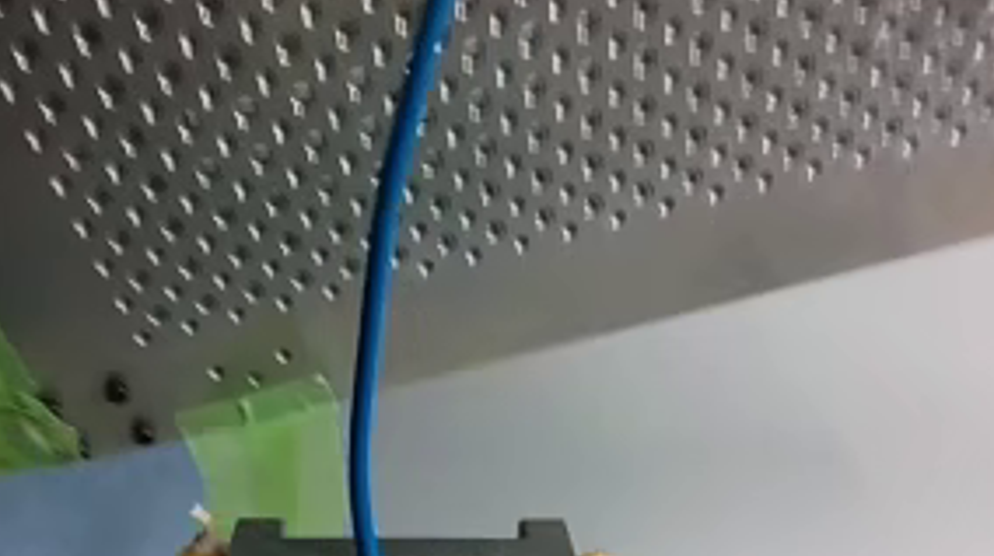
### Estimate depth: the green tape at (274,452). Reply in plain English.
In this image, the depth of the green tape at (274,452) is roughly 49.0 centimeters.

